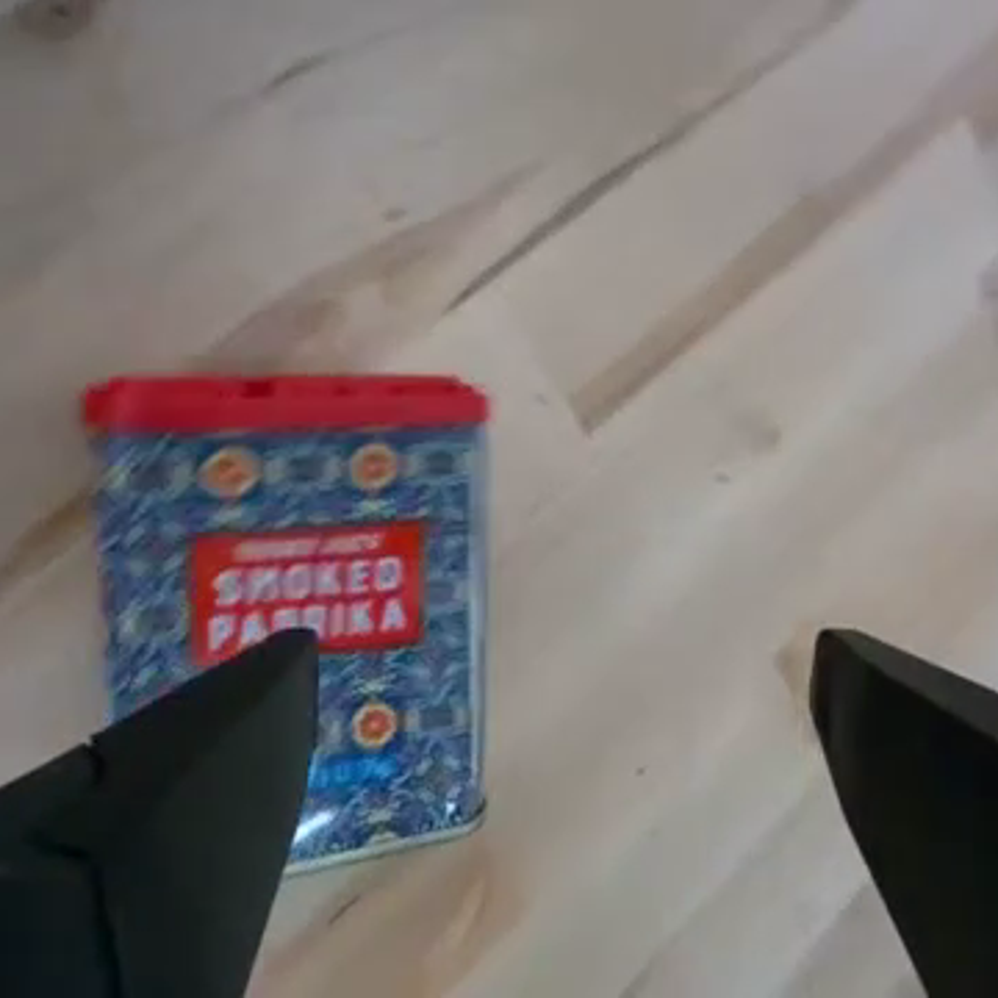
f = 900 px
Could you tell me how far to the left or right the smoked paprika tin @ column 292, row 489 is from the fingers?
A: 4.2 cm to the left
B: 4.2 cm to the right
A
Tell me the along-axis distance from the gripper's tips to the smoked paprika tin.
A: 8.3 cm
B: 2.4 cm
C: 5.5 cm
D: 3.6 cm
D
